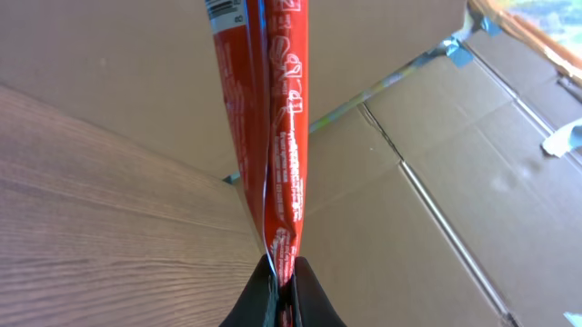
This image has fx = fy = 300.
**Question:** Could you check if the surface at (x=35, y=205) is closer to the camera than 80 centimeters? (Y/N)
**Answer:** Y.

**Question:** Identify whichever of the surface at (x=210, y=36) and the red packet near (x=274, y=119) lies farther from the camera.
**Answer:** surface at (x=210, y=36)

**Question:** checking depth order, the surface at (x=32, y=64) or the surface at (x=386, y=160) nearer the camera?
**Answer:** surface at (x=32, y=64)

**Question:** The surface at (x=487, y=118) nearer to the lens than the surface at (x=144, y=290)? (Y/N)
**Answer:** N.

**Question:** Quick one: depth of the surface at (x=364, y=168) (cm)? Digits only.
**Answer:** 78.8

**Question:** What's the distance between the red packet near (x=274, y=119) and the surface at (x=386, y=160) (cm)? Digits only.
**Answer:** 74.5

